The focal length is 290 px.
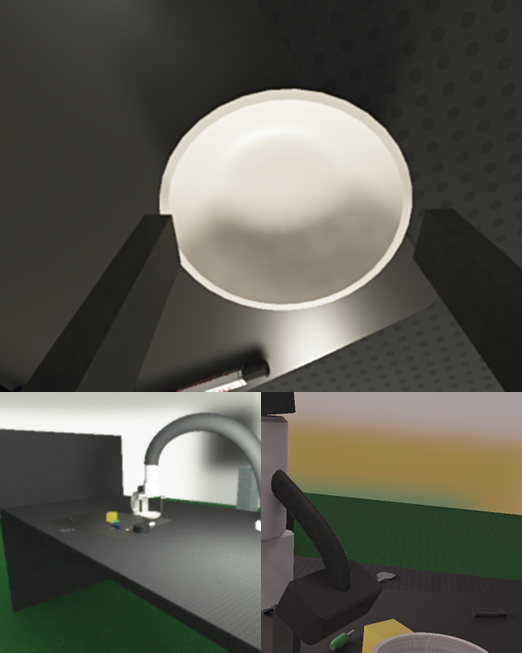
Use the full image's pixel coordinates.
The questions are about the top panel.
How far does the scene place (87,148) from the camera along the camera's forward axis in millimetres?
118

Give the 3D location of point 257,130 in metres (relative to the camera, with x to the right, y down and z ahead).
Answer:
(-0.001, -0.024, 0.107)

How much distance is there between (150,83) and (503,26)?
12.2 cm

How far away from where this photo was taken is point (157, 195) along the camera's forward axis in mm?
127

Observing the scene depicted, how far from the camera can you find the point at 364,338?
0.543ft

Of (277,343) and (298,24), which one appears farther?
(277,343)

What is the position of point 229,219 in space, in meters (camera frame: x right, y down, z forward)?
(-0.014, 0.010, 0.127)

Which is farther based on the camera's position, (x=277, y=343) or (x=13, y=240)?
(x=277, y=343)

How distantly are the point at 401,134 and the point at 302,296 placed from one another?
78 millimetres

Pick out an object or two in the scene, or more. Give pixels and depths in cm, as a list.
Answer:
- bowl [286,199]: 12.2 cm

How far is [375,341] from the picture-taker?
0.167 m

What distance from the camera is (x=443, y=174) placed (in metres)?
0.120

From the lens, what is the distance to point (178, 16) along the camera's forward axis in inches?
3.83

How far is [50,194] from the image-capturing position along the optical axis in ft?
0.420

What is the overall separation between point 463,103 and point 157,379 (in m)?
0.219

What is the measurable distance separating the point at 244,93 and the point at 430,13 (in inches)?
2.63

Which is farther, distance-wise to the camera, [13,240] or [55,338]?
[55,338]

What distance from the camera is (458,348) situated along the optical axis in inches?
6.63
